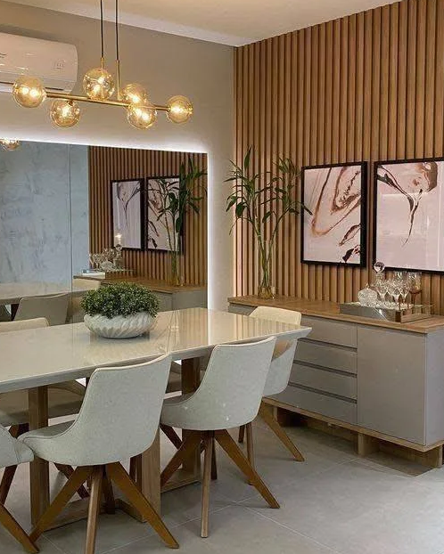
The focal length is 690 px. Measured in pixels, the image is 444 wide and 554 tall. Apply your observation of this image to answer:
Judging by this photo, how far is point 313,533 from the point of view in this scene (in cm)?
323

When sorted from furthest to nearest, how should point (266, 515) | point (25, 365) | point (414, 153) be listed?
point (414, 153), point (266, 515), point (25, 365)

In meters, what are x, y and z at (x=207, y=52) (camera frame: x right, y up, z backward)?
(-0.11, 1.72, -5.24)

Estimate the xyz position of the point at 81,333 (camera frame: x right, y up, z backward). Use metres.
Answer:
(-0.73, -0.30, -3.57)

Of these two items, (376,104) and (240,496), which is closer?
(240,496)

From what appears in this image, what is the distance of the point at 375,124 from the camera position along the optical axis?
447 centimetres

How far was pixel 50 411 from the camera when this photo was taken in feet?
10.9

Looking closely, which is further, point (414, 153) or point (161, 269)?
point (161, 269)

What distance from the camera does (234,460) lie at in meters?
3.42

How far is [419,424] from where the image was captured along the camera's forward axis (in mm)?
3895

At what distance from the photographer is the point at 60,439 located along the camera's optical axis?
2710 millimetres

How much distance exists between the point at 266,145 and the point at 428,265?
1.68m

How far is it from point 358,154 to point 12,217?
90.6 inches

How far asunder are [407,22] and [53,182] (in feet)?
8.03

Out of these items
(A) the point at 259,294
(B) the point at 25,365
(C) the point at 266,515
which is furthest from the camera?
(A) the point at 259,294

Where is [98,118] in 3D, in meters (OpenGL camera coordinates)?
(-0.84, 1.08, -4.64)

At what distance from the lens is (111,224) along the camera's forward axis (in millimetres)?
4904

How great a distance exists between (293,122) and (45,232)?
195 centimetres

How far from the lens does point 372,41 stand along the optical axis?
14.6 feet

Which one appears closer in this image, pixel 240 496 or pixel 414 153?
pixel 240 496

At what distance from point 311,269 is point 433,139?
129 centimetres

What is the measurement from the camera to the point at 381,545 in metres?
3.15

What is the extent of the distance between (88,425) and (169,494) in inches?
46.3
